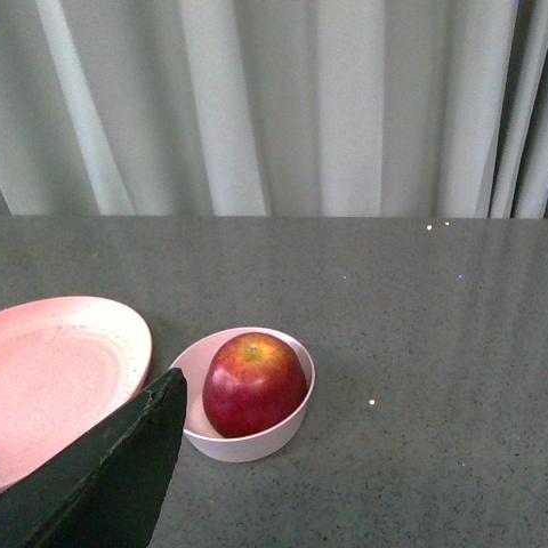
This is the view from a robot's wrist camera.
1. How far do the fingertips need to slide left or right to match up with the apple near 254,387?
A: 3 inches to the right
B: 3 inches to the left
B
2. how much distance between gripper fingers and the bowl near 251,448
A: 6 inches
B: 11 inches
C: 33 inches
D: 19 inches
B
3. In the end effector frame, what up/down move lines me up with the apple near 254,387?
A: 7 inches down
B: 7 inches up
A
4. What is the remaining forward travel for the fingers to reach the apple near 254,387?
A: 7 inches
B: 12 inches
A
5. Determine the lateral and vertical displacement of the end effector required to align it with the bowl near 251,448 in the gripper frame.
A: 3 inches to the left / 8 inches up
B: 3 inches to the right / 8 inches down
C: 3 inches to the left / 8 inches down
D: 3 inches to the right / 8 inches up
C
